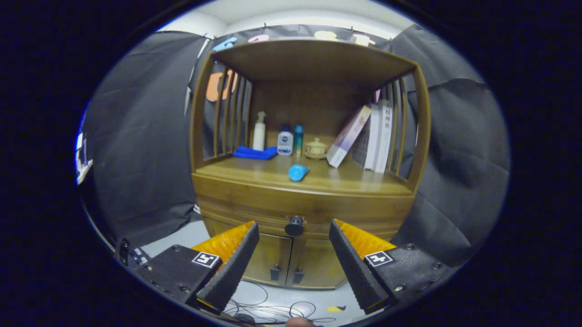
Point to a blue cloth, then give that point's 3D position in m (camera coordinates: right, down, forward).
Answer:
[255, 153], at (-0.134, -0.048, 0.487)

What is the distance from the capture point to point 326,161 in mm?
530

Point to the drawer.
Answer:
[300,210]

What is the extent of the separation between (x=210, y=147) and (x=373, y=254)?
1164mm

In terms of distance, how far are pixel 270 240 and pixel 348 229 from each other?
255 mm

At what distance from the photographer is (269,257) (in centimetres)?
32.8

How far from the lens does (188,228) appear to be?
2.694 ft

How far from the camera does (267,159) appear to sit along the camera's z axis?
48.4cm

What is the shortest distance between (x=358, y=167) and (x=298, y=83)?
1.510 feet

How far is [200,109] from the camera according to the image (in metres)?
0.28

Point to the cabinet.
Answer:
(291, 261)

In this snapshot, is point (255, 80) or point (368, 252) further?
point (255, 80)

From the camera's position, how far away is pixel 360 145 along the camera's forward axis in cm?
49.2

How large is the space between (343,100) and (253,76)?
0.39 metres

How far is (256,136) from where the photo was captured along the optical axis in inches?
22.39

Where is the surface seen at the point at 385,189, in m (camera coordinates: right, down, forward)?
(0.202, 0.061, 0.277)

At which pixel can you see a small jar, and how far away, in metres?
(315, 148), 0.525 metres

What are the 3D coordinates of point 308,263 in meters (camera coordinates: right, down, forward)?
(0.038, 0.318, 0.322)

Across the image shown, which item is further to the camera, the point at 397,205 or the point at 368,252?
the point at 397,205

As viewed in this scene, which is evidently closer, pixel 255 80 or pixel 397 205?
pixel 397 205

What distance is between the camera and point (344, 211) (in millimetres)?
269

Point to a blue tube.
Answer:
(298,172)
